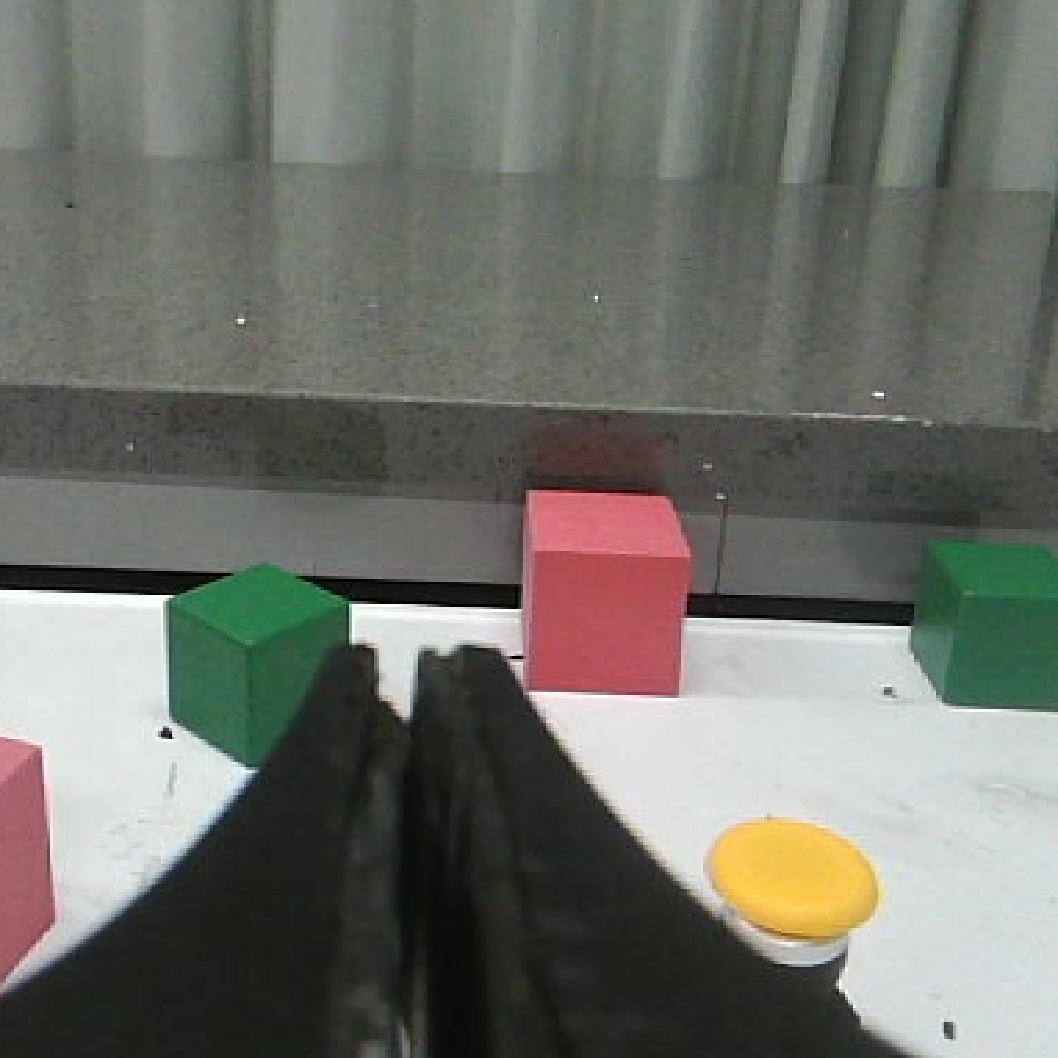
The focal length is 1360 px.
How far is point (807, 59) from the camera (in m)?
1.123
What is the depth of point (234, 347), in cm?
62.5
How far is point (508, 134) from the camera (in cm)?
114.6
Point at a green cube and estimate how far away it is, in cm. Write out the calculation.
Location: (1001, 619)
Endpoints: (997, 704), (1007, 544)
Size in pixels = √((1007 - 997)² + (704 - 544)²) = 160 px
True size ≈ 6.4 cm
Depth = focal length × true size / size in pixels = 1360 × 6.4 / 160 = 54.4 cm
